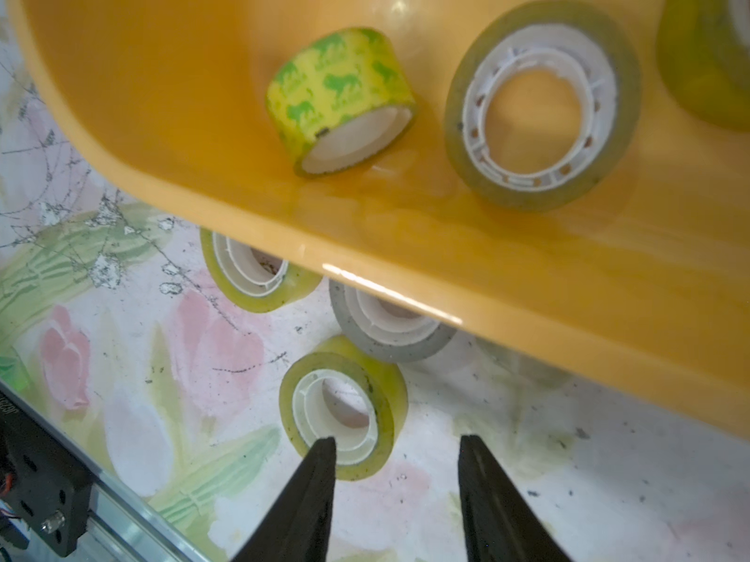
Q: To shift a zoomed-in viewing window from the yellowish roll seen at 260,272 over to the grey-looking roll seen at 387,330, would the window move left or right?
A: right
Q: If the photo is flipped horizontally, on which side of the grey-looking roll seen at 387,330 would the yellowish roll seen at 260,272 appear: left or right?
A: right
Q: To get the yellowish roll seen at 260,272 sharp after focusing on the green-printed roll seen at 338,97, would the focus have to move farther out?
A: yes
